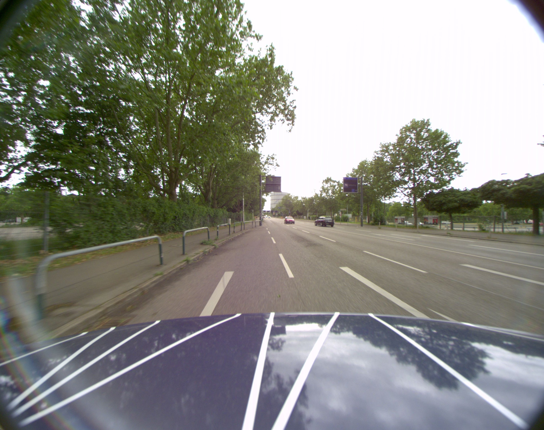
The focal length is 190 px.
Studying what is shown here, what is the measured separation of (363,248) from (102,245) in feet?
37.1

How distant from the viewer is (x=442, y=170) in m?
24.5

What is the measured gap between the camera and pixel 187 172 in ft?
43.3

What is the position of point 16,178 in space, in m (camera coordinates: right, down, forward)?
(-20.55, -3.09, 15.29)

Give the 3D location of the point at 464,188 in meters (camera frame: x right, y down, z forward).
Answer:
(21.45, -3.19, 21.40)

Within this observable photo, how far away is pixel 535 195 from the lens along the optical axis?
41.9ft

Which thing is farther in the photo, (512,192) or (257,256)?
(512,192)

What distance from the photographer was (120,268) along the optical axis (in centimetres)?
569

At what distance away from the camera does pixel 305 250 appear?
344 inches

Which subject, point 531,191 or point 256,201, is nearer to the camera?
point 531,191

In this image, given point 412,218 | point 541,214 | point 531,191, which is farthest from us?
point 412,218

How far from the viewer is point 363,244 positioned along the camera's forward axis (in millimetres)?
10083

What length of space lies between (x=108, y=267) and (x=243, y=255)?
176 inches

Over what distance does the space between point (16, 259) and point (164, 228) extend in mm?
6631

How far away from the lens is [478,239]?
1356cm

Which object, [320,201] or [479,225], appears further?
[320,201]

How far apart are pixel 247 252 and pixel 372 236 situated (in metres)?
9.66

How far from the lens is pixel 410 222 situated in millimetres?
26673

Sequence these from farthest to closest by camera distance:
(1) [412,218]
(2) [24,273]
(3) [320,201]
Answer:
1. (3) [320,201]
2. (1) [412,218]
3. (2) [24,273]

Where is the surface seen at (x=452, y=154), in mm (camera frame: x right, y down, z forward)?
(20874, -7276, 22181)

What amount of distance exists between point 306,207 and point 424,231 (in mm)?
46527

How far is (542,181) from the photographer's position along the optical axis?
13487 mm

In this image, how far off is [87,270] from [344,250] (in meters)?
9.07
